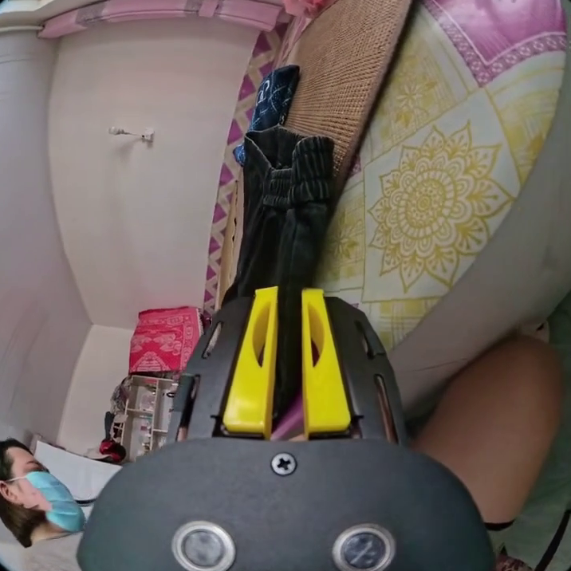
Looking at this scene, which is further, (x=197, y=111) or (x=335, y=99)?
(x=197, y=111)

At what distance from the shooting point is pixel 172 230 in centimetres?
239.7

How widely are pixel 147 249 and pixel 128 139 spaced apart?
1310mm

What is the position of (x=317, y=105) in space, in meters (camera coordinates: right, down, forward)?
(0.043, -0.255, 0.262)

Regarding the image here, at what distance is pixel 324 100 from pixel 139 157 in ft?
7.848

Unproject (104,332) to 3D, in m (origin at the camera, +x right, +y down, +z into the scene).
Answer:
(-3.150, 0.789, 3.187)

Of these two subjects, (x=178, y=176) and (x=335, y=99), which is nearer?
(x=335, y=99)

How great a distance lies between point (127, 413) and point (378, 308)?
342.8 centimetres

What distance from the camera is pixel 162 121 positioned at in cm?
161.4

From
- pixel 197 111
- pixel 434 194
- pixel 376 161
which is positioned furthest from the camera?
pixel 197 111

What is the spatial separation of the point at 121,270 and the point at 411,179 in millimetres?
3391

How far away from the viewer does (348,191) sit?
0.186m

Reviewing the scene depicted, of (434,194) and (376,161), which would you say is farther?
(376,161)

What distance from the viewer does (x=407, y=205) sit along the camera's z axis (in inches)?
5.05

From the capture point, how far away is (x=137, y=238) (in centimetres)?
237.3

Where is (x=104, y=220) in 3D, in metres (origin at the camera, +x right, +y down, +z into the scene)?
(-2.130, -0.767, 2.114)

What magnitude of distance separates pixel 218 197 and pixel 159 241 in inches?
36.17

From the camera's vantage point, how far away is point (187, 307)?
10.398 ft

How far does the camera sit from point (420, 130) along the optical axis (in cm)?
11.2

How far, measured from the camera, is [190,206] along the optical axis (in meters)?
2.249

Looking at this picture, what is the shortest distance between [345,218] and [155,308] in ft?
12.000

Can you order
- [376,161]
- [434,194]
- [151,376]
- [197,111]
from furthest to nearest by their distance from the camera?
1. [151,376]
2. [197,111]
3. [376,161]
4. [434,194]

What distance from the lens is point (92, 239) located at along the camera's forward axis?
7.298 ft
